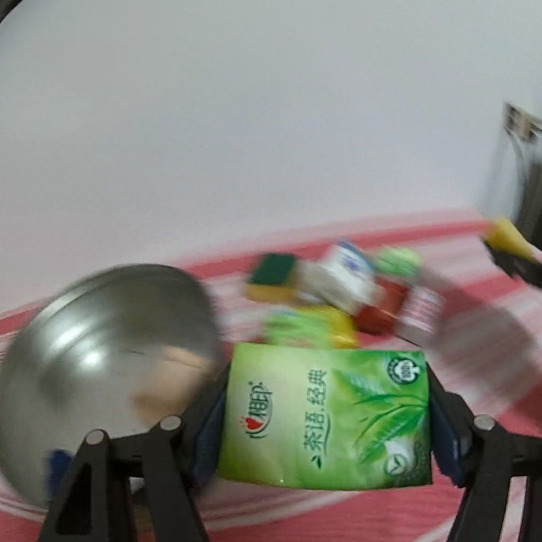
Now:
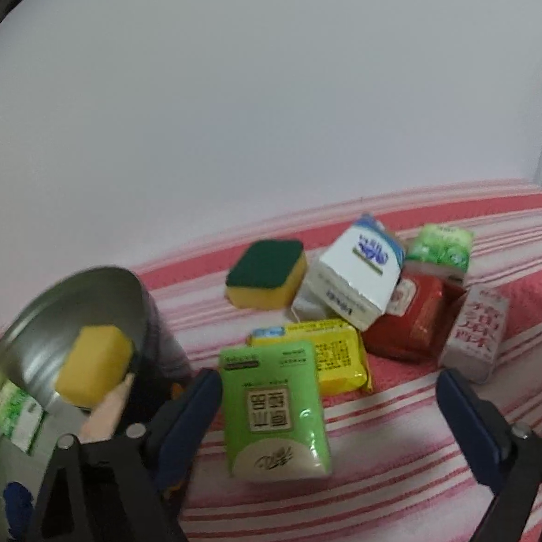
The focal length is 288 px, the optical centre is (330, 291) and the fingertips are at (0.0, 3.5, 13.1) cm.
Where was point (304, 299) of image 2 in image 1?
[304, 292]
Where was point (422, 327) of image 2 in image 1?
[386, 312]
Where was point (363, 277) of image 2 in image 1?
[351, 280]
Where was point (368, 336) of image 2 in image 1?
[351, 316]
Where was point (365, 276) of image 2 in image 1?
[351, 280]
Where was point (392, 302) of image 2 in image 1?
[366, 297]
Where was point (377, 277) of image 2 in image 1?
[356, 282]
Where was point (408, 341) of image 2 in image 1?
[378, 321]
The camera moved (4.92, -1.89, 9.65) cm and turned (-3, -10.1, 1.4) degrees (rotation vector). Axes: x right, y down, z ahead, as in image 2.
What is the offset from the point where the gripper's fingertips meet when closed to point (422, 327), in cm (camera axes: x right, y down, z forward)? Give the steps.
Match in image 1: (386, 312)
Lens distortion: small
Without the rotation = (386, 312) rotated by (3, 10.1, -1.4) degrees = (441, 295)
Parallax in y = 295 - 327 = -32 px
Pixels from centre = 295 - 291 = 4 px
Depth = (focal length * move down - pixels from centre * move ahead) / parallax = (288 * (-1.89) - 4 * 9.65) / (-32) = (-544.32 - 38.6) / (-32) = -582.92 / (-32) = 18.2 cm
Right of the camera ≈ 6.0 cm
Down from the camera ≈ 2.4 cm
Offset = (right, down, depth) - fingertips = (6.0, 2.4, 18.2) - (0.0, 3.5, 13.1) = (6.0, -1.1, 5.1) cm
If I closed now, would that point be between the fingertips? no
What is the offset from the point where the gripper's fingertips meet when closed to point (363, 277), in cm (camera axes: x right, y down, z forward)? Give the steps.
Match in image 1: (351, 280)
Lens distortion: small
Without the rotation = (351, 280) rotated by (3, 10.1, -1.4) degrees = (403, 263)
Parallax in x = 403 - 363 = 40 px
Pixels from centre = 403 - 330 = 73 px
Depth = (focal length * move right - pixels from centre * move ahead) / parallax = (288 * 4.92 - 73 * 9.65) / 40 = (1416.96 - 704.45) / 40 = 712.51 / 40 = 17.8 cm
Right of the camera = (x - centre x) * depth / focal length = (363 - 330) * 17.8 / 288 = 2.0 cm
Down from the camera = (y - centre y) * depth / focal length = (277 - 291) * 17.8 / 288 = -0.9 cm
Offset = (right, down, depth) - fingertips = (2.0, -0.9, 17.8) - (0.0, 3.5, 13.1) = (2.0, -4.4, 4.7) cm
If I closed now, would that point be between the fingertips? no
